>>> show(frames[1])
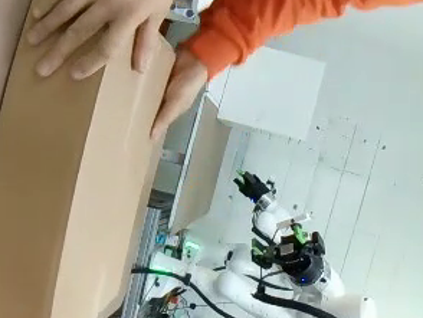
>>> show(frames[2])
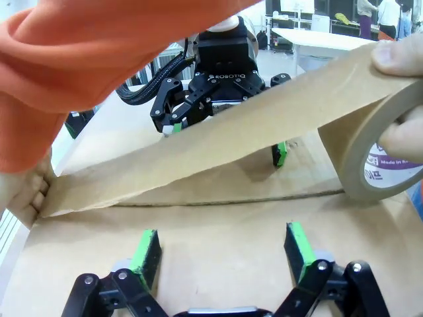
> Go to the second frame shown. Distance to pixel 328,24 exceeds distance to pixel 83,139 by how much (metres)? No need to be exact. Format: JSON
{"value_m": 3.1}
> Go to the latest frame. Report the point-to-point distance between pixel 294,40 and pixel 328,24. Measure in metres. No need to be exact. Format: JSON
{"value_m": 3.5}
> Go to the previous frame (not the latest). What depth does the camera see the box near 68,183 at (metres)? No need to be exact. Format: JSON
{"value_m": 0.5}
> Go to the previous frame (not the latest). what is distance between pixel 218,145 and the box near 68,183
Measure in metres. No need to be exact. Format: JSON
{"value_m": 2.1}
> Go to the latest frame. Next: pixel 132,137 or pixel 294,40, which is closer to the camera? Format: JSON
{"value": "pixel 132,137"}
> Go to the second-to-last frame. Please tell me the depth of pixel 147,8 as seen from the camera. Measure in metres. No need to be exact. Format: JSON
{"value_m": 0.5}
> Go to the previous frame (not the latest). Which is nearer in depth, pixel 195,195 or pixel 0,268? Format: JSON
{"value": "pixel 0,268"}
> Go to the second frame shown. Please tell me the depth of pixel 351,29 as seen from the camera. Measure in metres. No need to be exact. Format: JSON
{"value_m": 4.3}
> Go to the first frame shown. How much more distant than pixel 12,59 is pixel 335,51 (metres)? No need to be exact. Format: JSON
{"value_m": 2.7}
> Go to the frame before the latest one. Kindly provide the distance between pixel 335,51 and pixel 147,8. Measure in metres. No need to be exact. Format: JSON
{"value_m": 2.9}
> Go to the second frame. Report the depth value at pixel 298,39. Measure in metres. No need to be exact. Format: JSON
{"value_m": 1.2}
